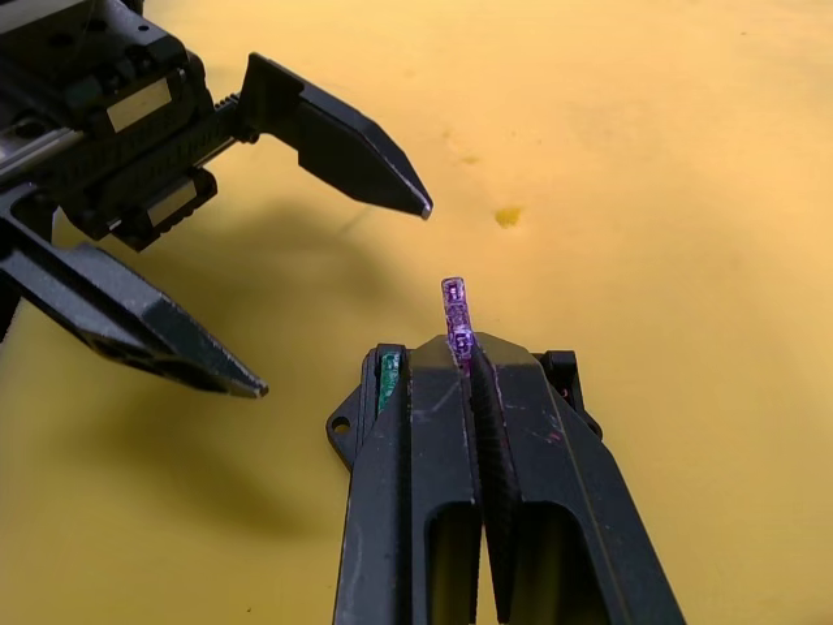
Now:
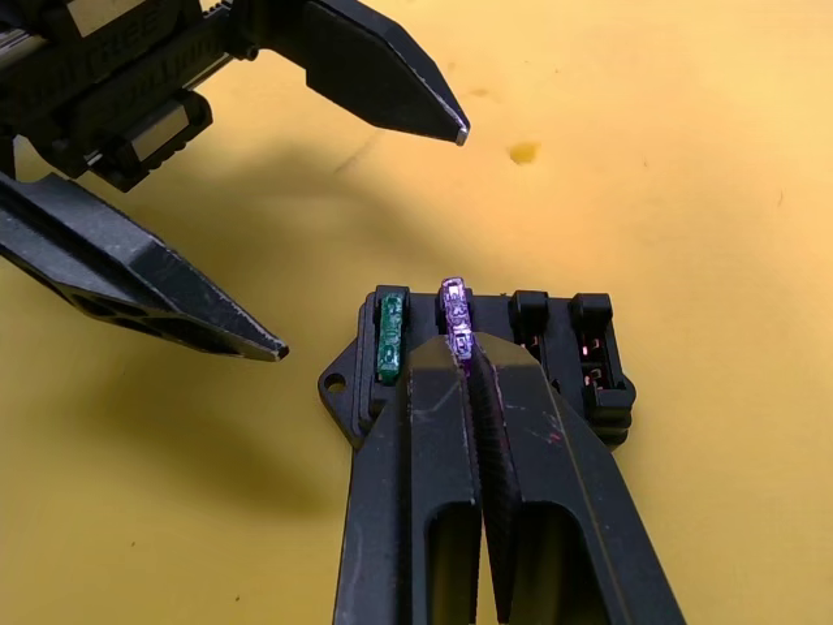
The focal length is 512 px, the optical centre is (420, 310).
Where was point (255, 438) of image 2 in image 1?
[264, 476]
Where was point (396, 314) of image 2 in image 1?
[394, 370]
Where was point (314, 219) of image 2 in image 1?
[319, 275]
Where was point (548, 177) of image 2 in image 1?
[530, 239]
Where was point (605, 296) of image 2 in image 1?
[571, 352]
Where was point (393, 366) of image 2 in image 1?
hidden
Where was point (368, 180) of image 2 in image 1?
[368, 240]
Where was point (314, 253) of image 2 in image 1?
[318, 307]
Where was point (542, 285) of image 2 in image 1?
[523, 339]
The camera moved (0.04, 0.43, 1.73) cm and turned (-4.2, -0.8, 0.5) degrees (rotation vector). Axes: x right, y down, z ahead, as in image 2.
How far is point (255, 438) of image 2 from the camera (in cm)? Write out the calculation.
Match in image 1: (264, 476)
Lens distortion: small
Corrected for the turn = (264, 476) rotated by (4.2, 0.8, -0.5) degrees = (276, 436)
Parallax in x = 276 − 255 = 21 px
Pixels from centre = 276 − 420 = -144 px
Depth = (focal length × move right − pixels from centre × move ahead) ÷ parallax = (512 × 0.04 − (-144) × 1.73) ÷ 21 = (20.48 − (-249.12)) ÷ 21 = 269.6 ÷ 21 = 12.8 cm
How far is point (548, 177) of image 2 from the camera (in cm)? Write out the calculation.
Match in image 1: (530, 239)
Lens distortion: small
Corrected for the turn = (530, 239) rotated by (4.2, 0.8, -0.5) degrees = (538, 199)
Parallax in y = 199 − 177 = 22 px
Pixels from centre = 199 − 310 = -111 px
Depth = (focal length × move down − pixels from centre × move ahead) ÷ parallax = (512 × 0.43 − (-111) × 1.73) ÷ 22 = (220.16 − (-192.03)) ÷ 22 = 412.19 ÷ 22 = 18.7 cm
